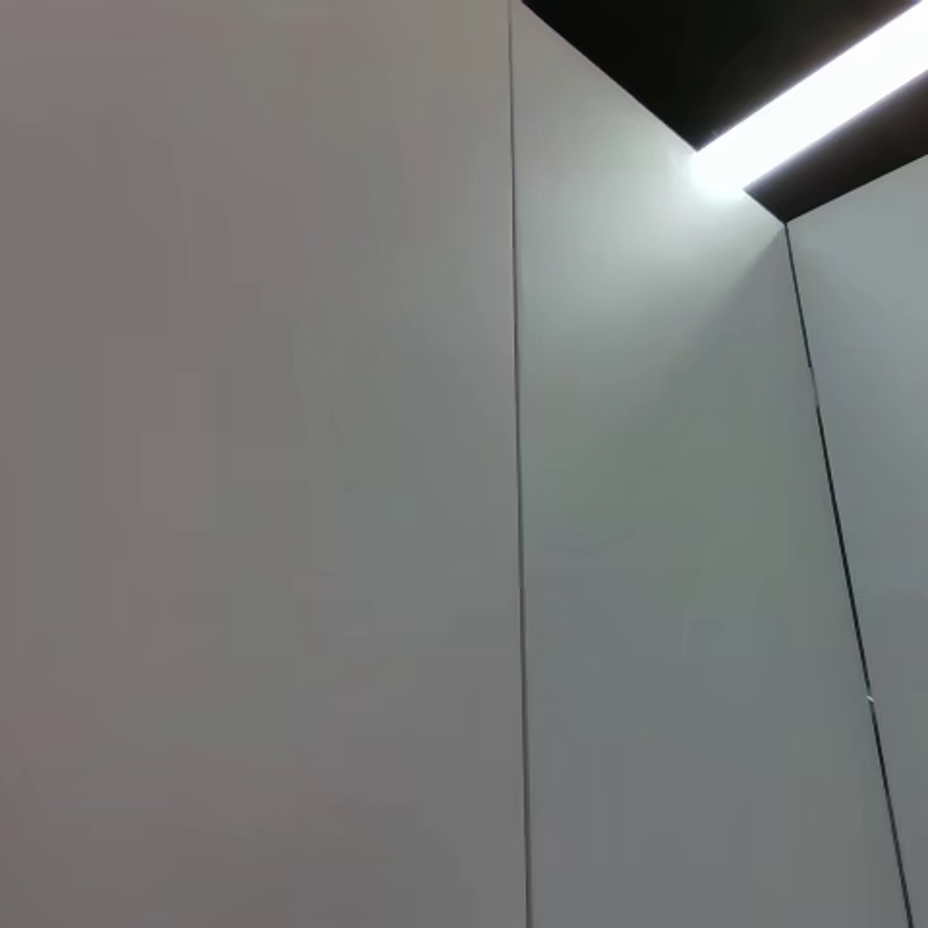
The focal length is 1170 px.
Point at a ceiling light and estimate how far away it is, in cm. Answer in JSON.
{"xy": [758, 155], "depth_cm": 303.3}
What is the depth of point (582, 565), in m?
0.764
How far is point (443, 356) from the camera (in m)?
0.721
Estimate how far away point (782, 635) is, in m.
0.942
